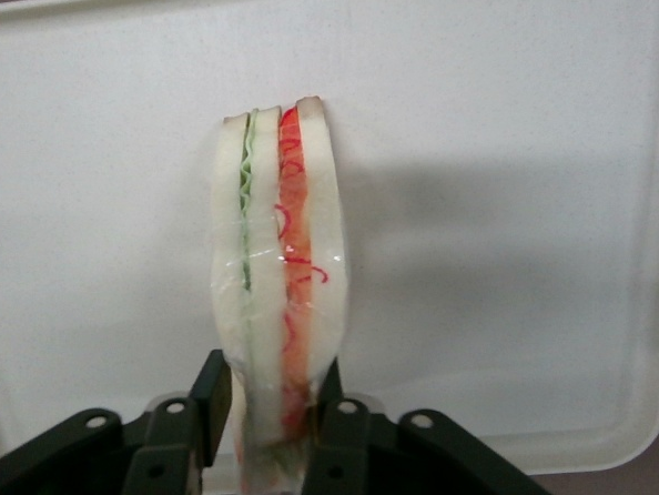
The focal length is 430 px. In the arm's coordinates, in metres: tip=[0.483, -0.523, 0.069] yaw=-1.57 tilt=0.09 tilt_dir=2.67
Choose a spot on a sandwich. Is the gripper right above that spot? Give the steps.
Sandwich: pixel (276, 295)
Where the gripper would land: (275, 372)
Error right in the image ≈ 0.004 m
Error up in the image ≈ 0.040 m
Image right, in the arm's axes = (cos(yaw), sin(yaw)) = (cos(-1.57), sin(-1.57)) = (0.001, -1.000)
Image up, in the arm's axes = (-sin(yaw), cos(yaw)) = (1.000, 0.001)
Move = error right · image right + error up · image up = 0.004 · (0.001, -1.000) + 0.040 · (1.000, 0.001) = (0.040, -0.004) m
Goal = tip + move = (0.483, -0.523) + (0.040, -0.004) = (0.523, -0.527) m
Length of the move = √(0.040² + (-0.004)²) = 0.040 m
Lined up (within 0.02 m)? 0.040 ≥ 0.02, so no
